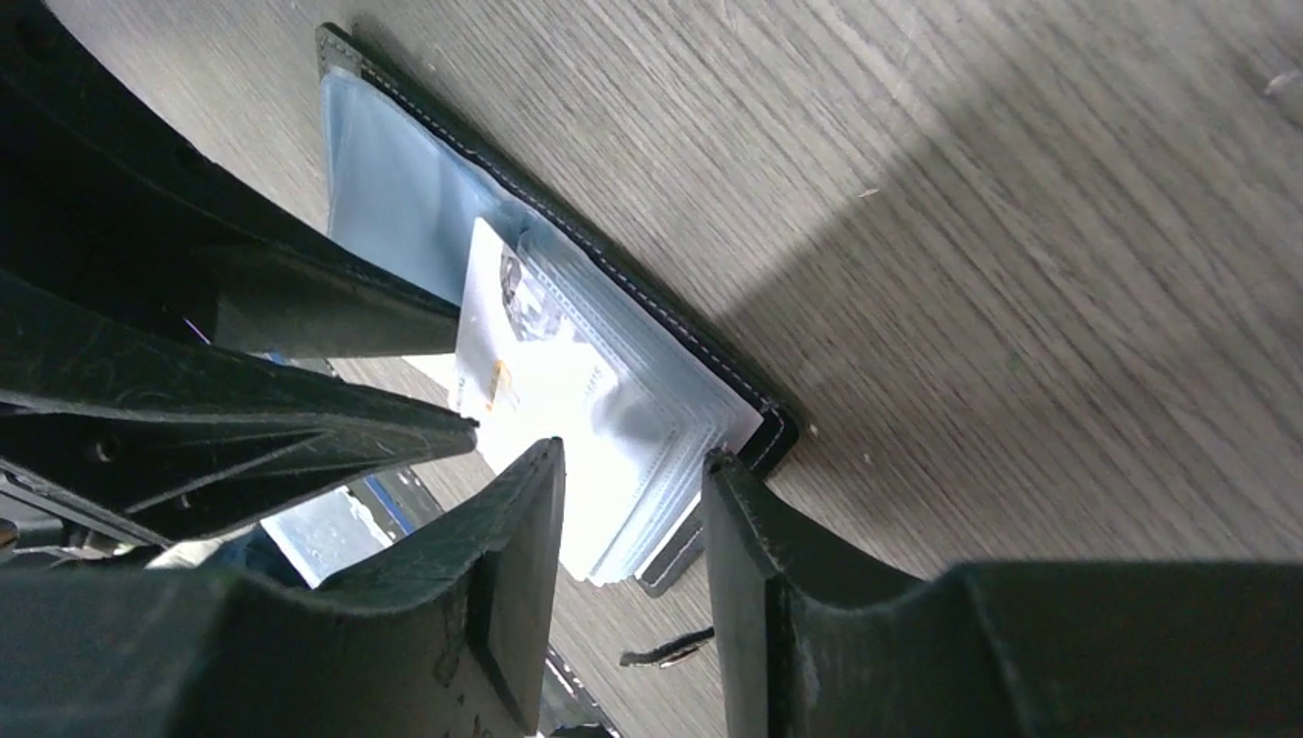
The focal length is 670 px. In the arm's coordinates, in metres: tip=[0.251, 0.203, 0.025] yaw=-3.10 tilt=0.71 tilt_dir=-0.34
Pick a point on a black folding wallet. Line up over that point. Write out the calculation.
Black folding wallet: at (341, 54)
Spot straight below the gripper: (637, 451)
Offset right in the image ≈ -0.107 m
Offset up in the image ≈ 0.070 m
Image right, in the arm's axes = (cos(yaw), sin(yaw)) = (cos(-3.10), sin(-3.10)) = (-0.999, -0.042)
Image up, in the arm's axes = (-sin(yaw), cos(yaw)) = (0.042, -0.999)
Move = offset right · image right + offset up · image up = -0.107 · (-0.999, -0.042) + 0.070 · (0.042, -0.999) = (0.110, -0.065) m
Target = tip + move = (0.251, 0.203) + (0.110, -0.065) = (0.361, 0.138) m
Distance to move = √(0.110² + (-0.065)²) = 0.128 m
Lined up before the move (within 0.02 m)? 0.128 ≥ 0.02, so no
